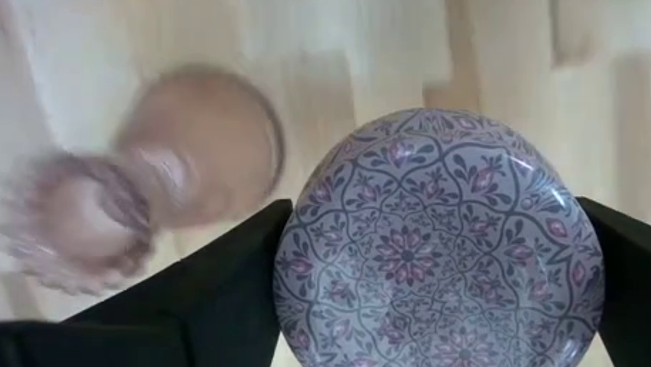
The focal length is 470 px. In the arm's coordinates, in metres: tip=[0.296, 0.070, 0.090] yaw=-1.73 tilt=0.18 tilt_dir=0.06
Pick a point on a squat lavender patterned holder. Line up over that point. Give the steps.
Squat lavender patterned holder: pixel (437, 253)
Spot straight below the gripper: (440, 224)
Gap right in the picture ≈ -0.001 m
Gap up in the picture ≈ 0.002 m
Picture right, in the arm's axes = (cos(yaw), sin(yaw)) = (cos(-1.73), sin(-1.73)) = (-0.159, -0.987)
Picture up, in the arm's axes = (-sin(yaw), cos(yaw)) = (0.987, -0.159)
Move = gap right × picture right + gap up × picture up = -0.001 × (-0.159, -0.987) + 0.002 × (0.987, -0.159) = (0.002, 0.001) m
Goal = tip + move = (0.296, 0.070) + (0.002, 0.001) = (0.298, 0.071) m
Length of the move = √(0.002² + 0.001²) = 0.002 m
Already lined up (within 0.02 m)? 0.002 < 0.02, so yes
